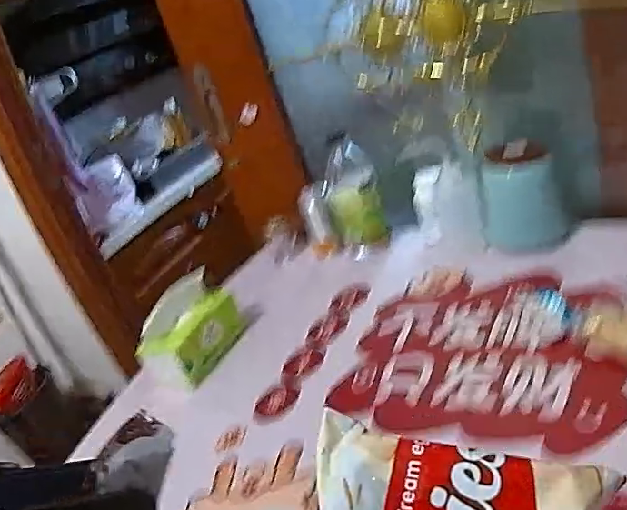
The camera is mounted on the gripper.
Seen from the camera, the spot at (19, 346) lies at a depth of 163.9 centimeters.
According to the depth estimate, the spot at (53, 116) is 143.5 centimeters from the camera.
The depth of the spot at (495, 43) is 71.6 centimeters.
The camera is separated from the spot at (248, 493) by 50.0 centimeters.
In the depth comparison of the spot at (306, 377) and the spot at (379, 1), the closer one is the spot at (306, 377).
